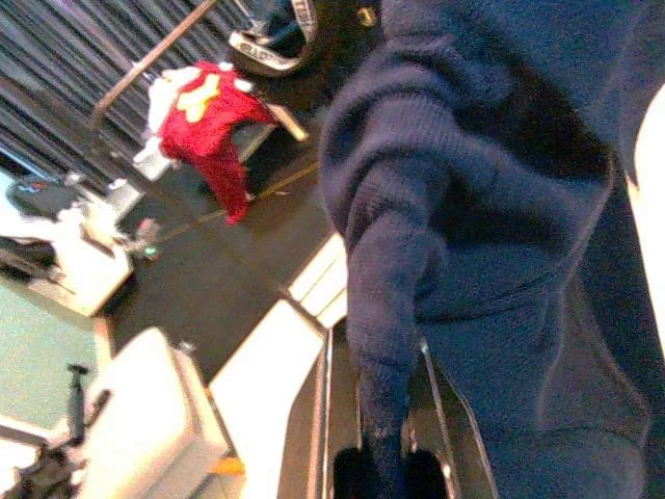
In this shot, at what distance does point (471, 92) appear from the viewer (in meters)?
0.092

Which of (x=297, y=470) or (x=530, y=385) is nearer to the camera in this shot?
(x=297, y=470)

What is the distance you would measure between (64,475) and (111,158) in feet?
2.616

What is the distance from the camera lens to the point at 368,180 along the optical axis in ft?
0.268

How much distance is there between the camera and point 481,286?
0.346 feet

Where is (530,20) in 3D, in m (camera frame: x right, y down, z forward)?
(0.041, -0.048, 0.088)

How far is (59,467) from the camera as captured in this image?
1.055m

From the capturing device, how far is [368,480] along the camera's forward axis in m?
0.068

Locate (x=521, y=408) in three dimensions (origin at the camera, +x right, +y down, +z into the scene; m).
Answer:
(0.047, 0.041, 0.108)

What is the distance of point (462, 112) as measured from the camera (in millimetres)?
93

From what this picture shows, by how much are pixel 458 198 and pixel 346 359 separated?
0.136 ft

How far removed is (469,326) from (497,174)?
4.0cm

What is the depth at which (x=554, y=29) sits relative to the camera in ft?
0.292

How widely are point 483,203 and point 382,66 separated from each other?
1.46 inches

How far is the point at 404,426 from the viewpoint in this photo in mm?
70

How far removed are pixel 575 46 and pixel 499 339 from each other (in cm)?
6.9

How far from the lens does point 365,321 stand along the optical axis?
2.91 inches

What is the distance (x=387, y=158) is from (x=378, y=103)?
0.015 meters

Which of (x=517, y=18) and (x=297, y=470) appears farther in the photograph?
(x=517, y=18)

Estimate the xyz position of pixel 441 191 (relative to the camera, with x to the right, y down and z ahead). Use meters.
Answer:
(0.021, -0.012, 0.085)
